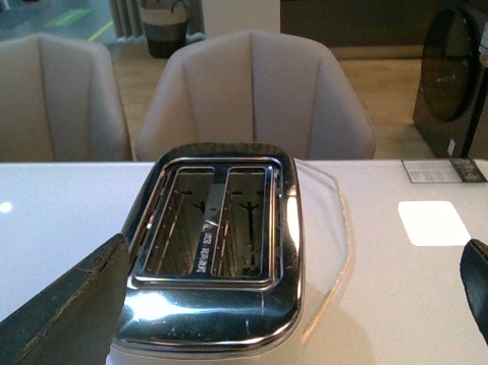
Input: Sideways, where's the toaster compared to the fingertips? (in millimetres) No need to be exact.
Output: 42 left
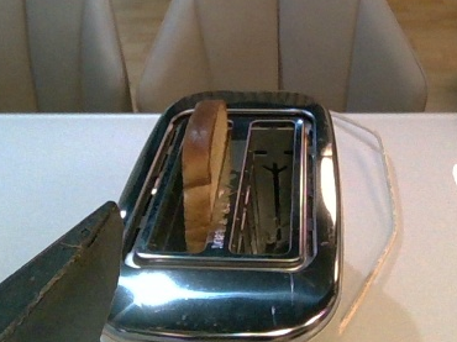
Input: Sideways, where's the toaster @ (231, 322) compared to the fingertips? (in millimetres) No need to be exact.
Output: 36 left
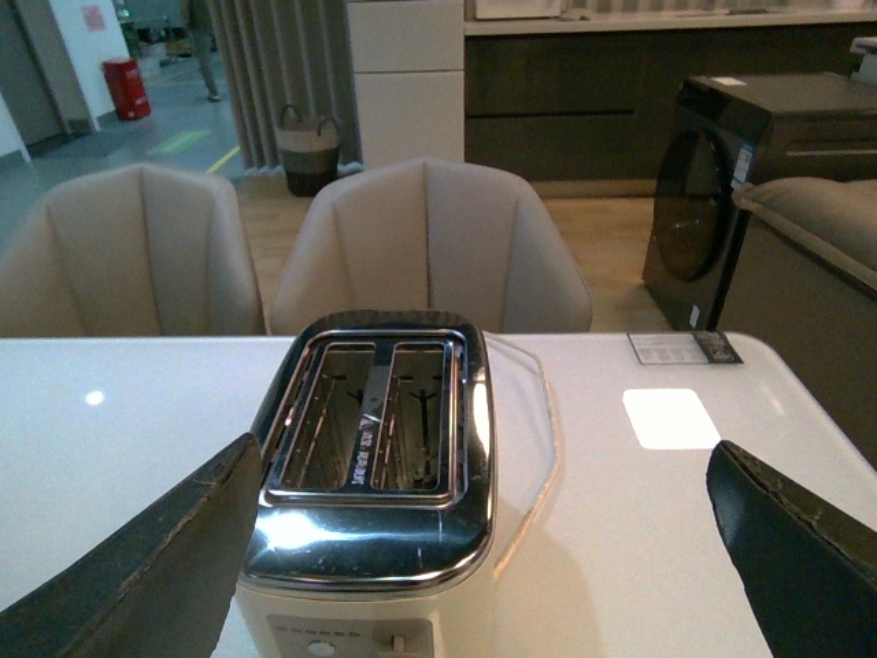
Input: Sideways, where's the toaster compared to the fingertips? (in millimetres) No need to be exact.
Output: 42 left
